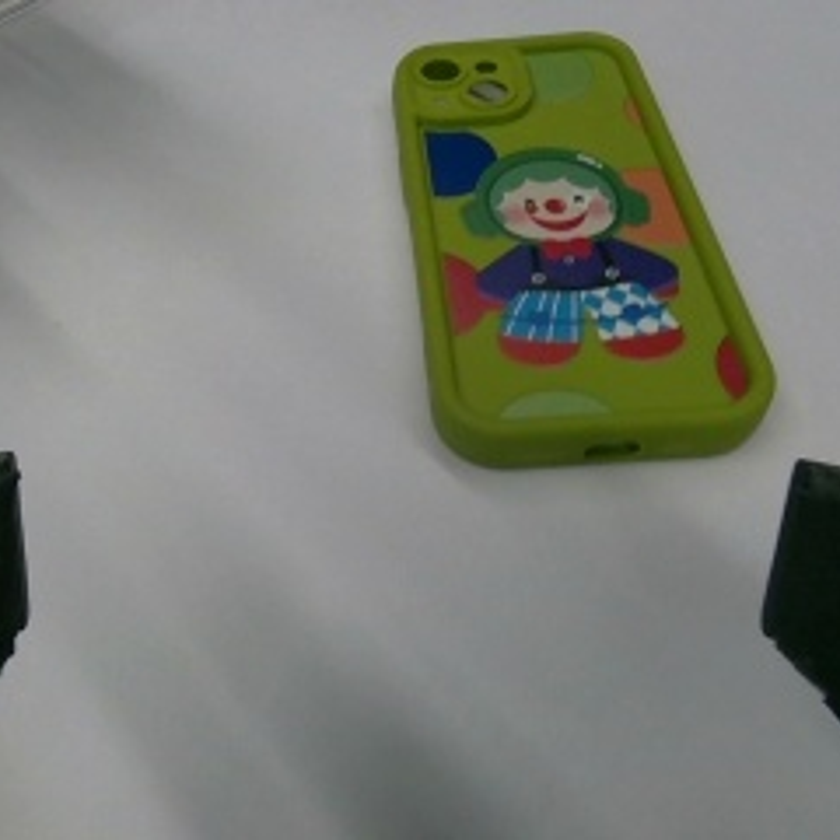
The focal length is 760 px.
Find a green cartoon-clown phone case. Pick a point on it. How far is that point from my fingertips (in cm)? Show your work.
Where the fingertips would meet: pixel (378, 478), depth ≈ 11.2 cm
Green cartoon-clown phone case: pixel (600, 362), depth ≈ 17.2 cm
Ahead = object depth - fingertip depth = 17.2 - 11.2 = 6.0 cm
Right of the fingertips ≈ 5.5 cm
Down from the fingertips ≈ -2.2 cm
Total distance = √(ahead² + right² + down²) = √(6.0² + 5.5² + (-2.2)²) = 8.4 cm
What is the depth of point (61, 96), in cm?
27.0
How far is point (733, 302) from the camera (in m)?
0.177
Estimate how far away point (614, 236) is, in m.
0.192
